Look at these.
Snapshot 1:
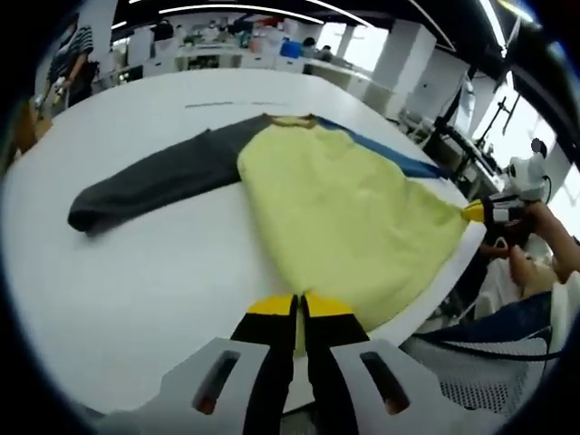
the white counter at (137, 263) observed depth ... 13.9 centimeters
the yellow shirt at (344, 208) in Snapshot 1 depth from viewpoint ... 21.9 centimeters
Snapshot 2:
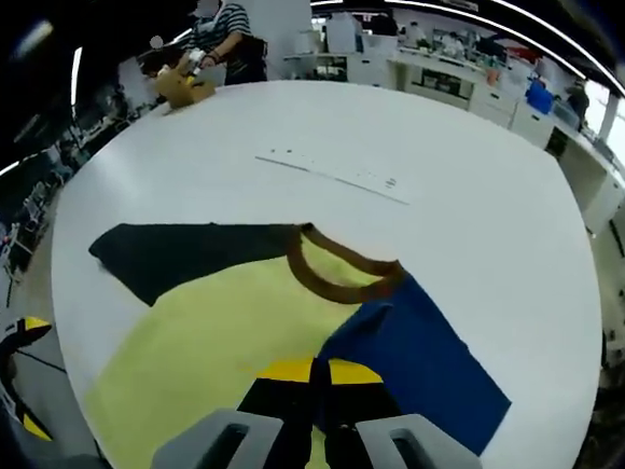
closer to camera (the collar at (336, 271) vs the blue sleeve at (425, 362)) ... the blue sleeve
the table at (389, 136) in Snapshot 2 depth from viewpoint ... 43.6 centimeters
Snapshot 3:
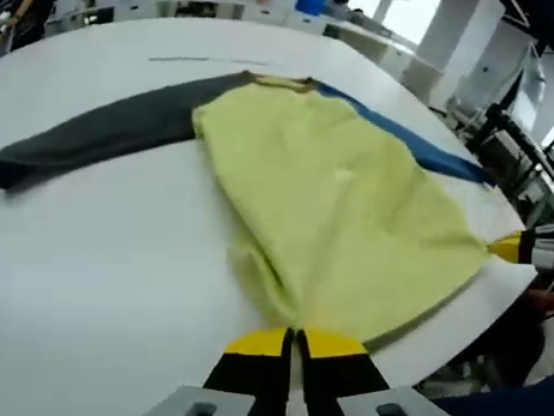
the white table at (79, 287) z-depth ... 13.3 centimeters
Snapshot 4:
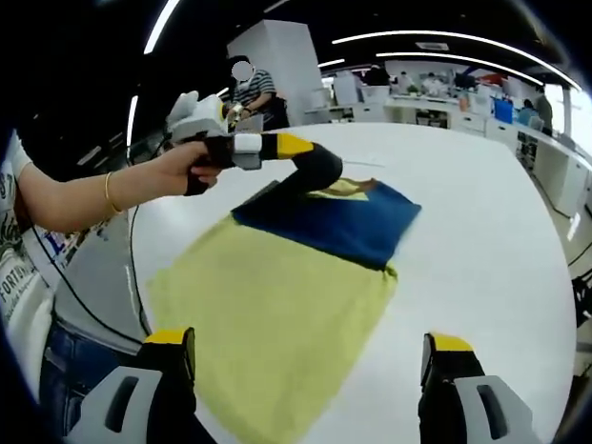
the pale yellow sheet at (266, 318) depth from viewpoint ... 20.3 centimeters
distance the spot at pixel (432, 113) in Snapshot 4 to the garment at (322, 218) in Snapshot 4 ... 506.7 centimeters
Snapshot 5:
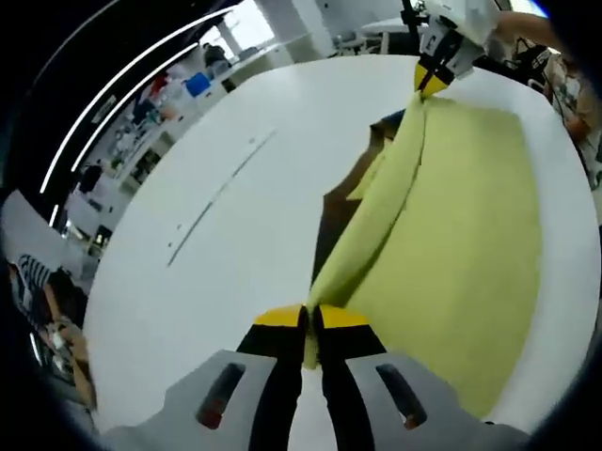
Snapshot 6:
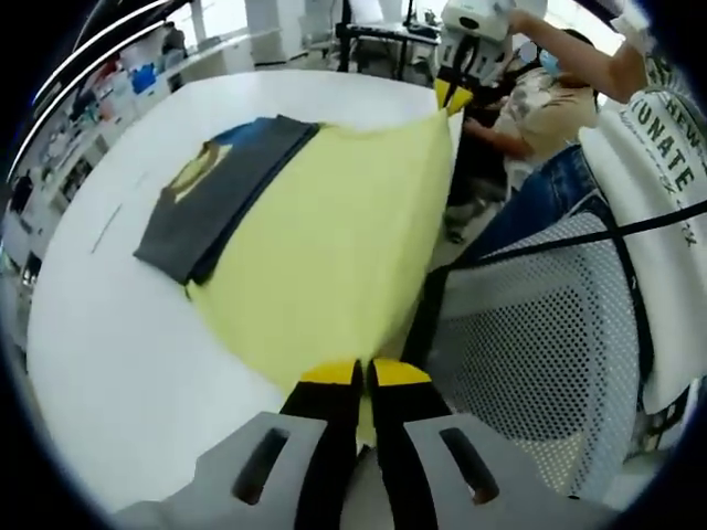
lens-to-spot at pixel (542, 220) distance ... 14.7 centimeters
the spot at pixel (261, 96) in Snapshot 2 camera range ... 74.2 centimeters
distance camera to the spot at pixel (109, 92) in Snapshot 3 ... 29.6 centimeters
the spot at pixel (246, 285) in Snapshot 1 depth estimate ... 16.3 centimeters
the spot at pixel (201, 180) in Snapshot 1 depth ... 22.6 centimeters
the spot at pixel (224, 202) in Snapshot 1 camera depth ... 21.7 centimeters
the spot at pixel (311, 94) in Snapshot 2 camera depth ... 67.9 centimeters
